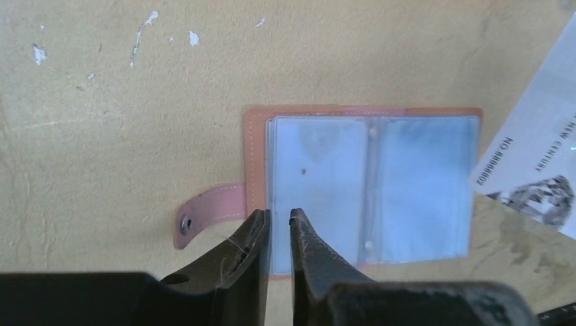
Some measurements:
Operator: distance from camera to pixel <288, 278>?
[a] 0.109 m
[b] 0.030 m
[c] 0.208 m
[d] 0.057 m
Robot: [c] 0.208 m
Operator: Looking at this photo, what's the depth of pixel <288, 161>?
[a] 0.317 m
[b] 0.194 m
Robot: [b] 0.194 m
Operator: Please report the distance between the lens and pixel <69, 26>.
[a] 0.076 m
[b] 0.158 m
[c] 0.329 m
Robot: [b] 0.158 m
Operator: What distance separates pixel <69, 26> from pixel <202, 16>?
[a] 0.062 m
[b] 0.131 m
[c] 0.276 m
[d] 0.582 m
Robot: [a] 0.062 m
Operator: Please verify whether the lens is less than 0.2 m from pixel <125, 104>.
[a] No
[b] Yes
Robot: [b] Yes
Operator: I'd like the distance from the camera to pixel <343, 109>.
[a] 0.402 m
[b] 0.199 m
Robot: [b] 0.199 m
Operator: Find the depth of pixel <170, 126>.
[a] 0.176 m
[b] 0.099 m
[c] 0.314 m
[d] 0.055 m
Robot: [a] 0.176 m
